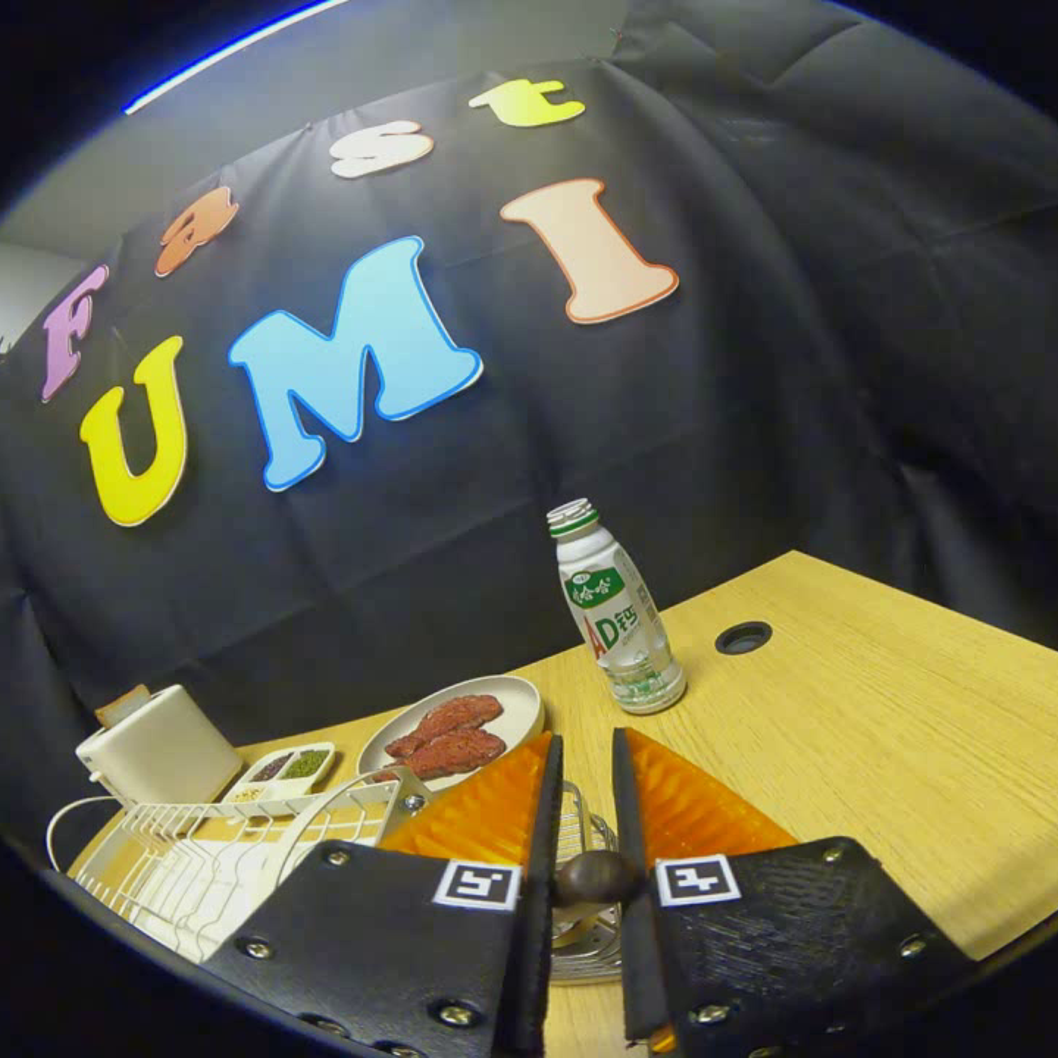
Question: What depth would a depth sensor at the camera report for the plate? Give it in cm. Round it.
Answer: Around 46 cm

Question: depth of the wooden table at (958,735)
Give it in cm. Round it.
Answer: Around 19 cm

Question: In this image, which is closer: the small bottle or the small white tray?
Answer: The small bottle

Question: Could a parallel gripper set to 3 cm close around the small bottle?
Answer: No

